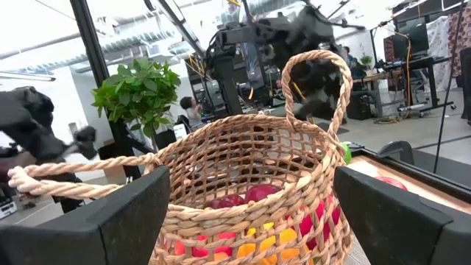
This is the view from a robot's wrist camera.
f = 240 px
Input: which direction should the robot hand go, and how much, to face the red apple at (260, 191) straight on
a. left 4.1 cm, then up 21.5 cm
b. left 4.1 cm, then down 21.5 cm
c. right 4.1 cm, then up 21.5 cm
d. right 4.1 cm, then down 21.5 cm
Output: d.
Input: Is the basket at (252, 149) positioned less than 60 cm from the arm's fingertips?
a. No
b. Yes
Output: b.
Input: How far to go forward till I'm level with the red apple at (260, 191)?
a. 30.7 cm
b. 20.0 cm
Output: a.
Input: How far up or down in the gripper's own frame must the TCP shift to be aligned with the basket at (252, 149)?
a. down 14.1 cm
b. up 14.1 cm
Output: a.
